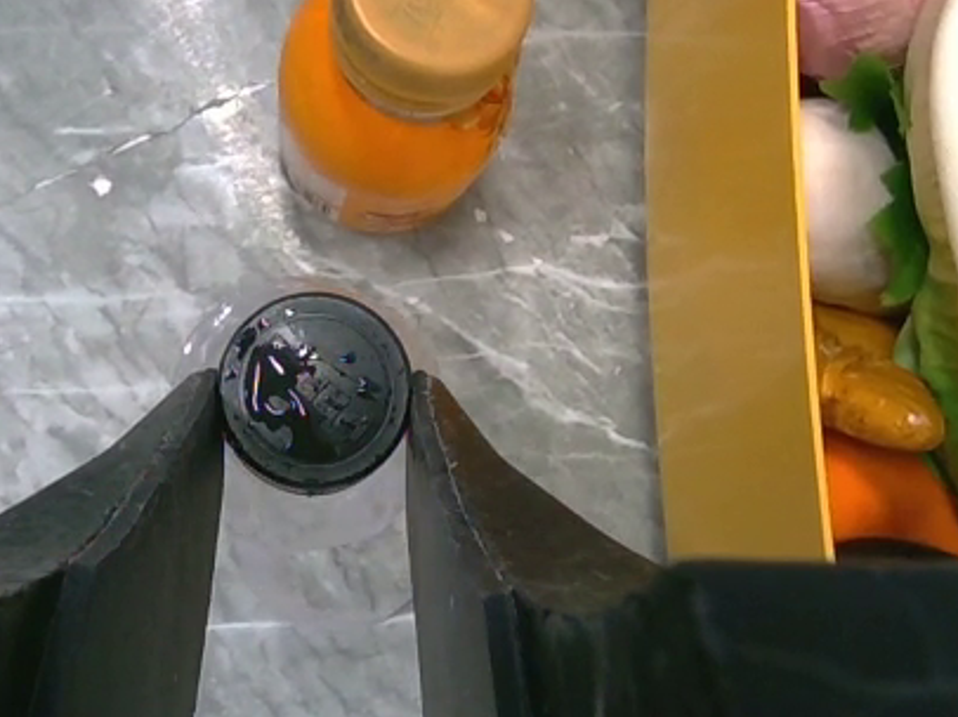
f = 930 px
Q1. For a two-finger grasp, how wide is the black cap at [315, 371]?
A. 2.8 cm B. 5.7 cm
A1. A

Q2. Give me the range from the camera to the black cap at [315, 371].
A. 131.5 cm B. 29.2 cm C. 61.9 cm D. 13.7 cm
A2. D

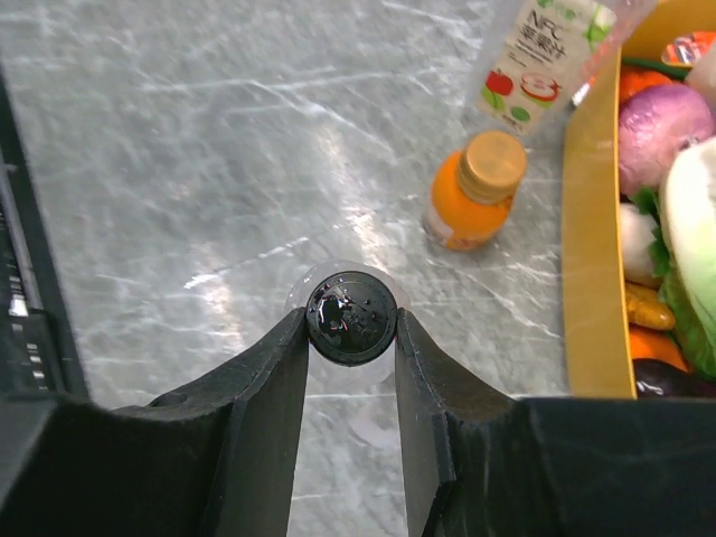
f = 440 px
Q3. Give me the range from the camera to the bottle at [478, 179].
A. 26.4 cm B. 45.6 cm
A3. A

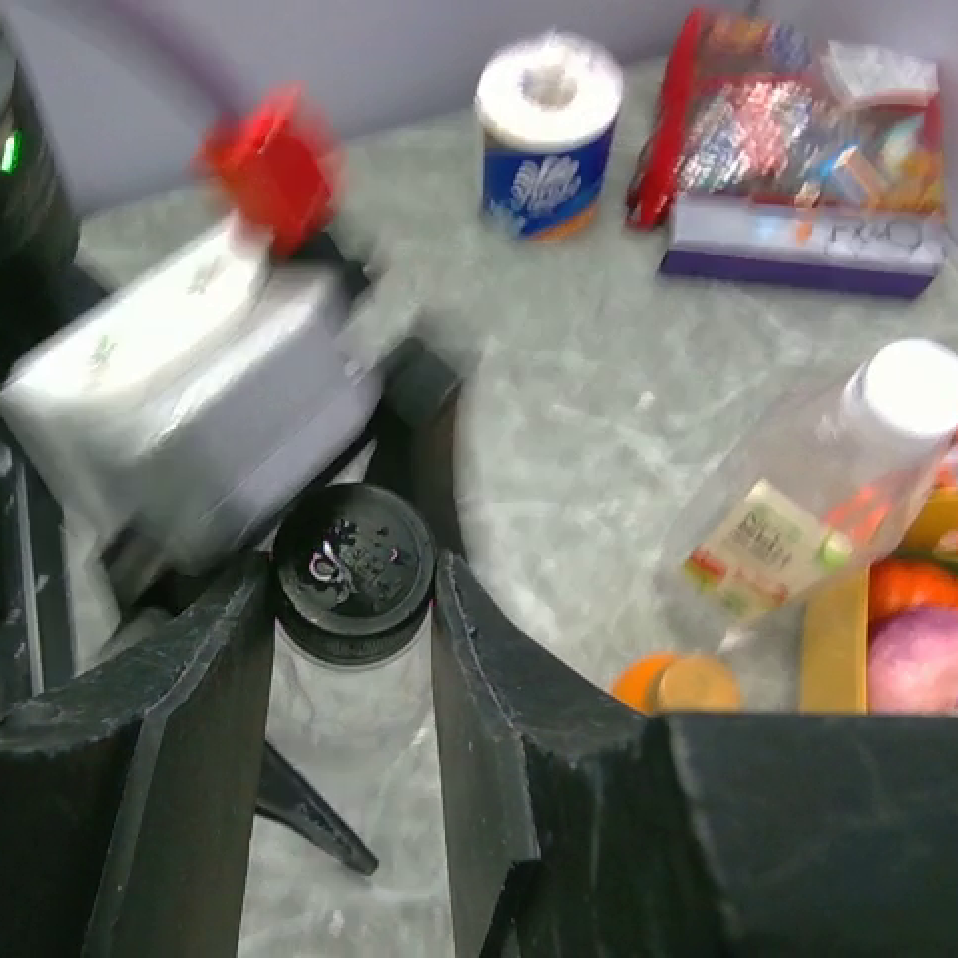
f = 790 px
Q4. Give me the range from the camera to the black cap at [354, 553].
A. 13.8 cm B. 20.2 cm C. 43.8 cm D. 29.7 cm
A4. A

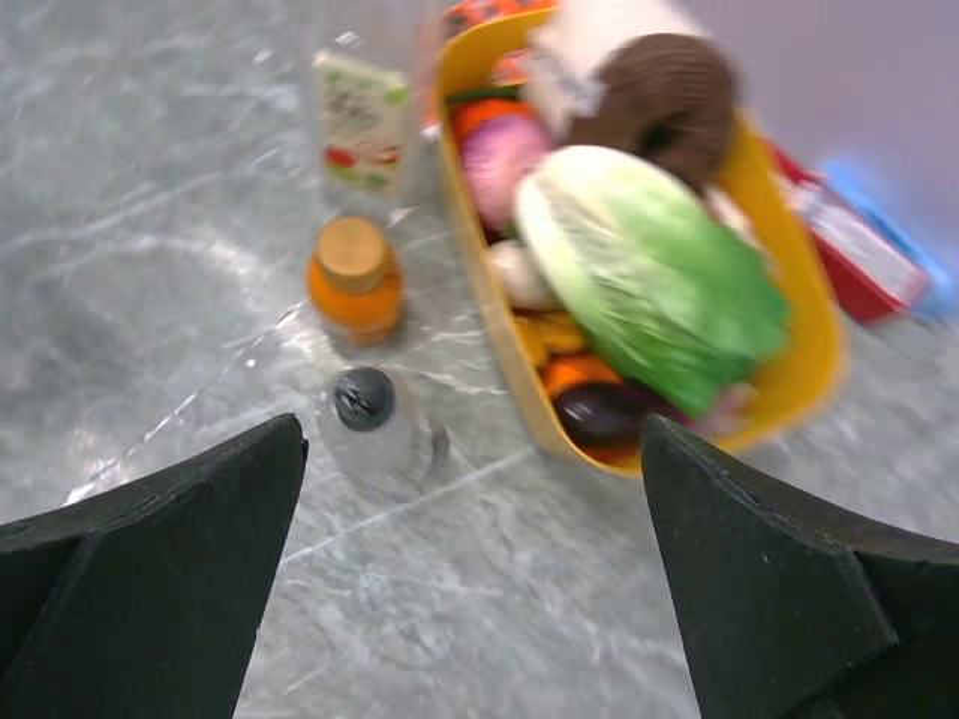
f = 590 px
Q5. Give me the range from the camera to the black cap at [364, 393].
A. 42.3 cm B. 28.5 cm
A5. B

